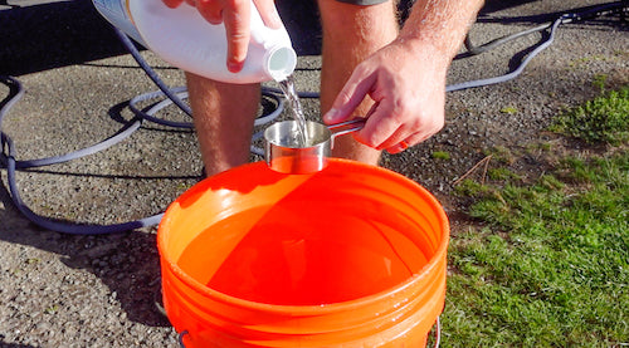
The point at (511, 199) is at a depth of 5 feet.
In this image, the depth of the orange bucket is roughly 4 feet.
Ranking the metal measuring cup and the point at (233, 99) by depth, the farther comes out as the point at (233, 99).
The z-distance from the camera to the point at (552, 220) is 5 feet.
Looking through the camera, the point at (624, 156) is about 6 feet away.
